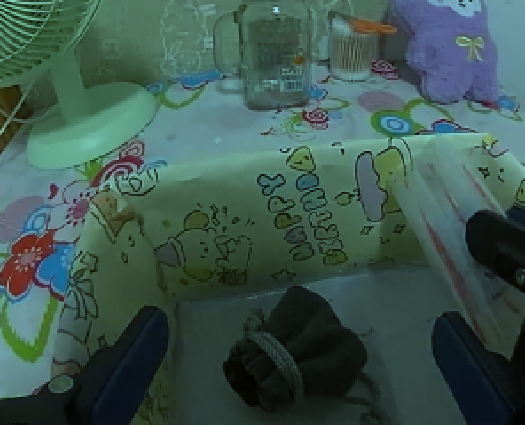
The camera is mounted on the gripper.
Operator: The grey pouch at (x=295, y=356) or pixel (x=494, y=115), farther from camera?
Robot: pixel (x=494, y=115)
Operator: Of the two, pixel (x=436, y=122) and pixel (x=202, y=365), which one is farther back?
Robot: pixel (x=436, y=122)
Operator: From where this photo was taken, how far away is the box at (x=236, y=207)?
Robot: about 15.8 cm
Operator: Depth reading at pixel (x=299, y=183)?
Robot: about 15.5 cm
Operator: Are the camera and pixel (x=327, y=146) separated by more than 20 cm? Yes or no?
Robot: no
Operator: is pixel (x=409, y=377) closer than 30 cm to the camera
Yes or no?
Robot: yes
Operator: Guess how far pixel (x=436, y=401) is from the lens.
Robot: about 14.2 cm
